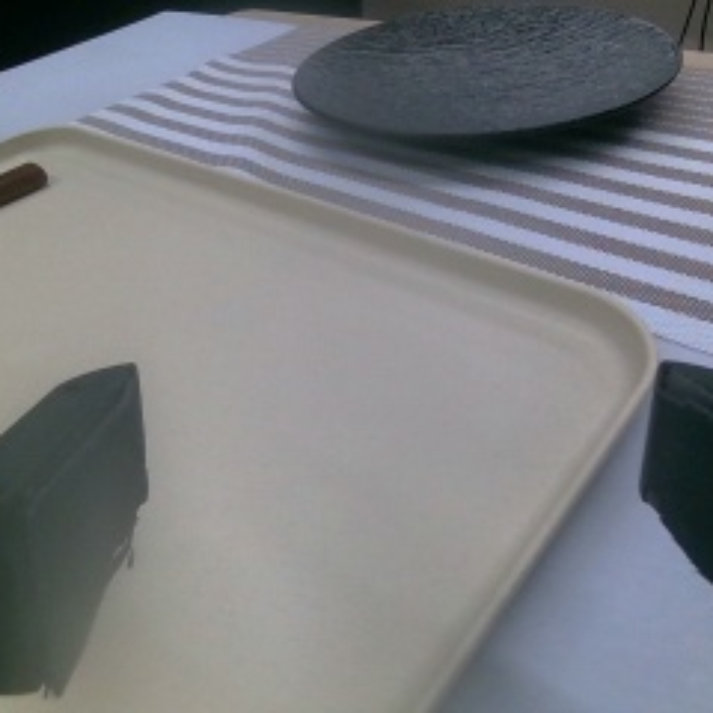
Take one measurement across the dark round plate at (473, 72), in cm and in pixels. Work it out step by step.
Physical span: about 19.9 cm
Edges: (295, 82), (677, 63)
Span in pixels = sqrt((677 - 295)^2 + (82 - 63)^2) = 382 px
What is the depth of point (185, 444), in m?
0.191
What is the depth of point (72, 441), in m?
0.076
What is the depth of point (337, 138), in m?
0.353
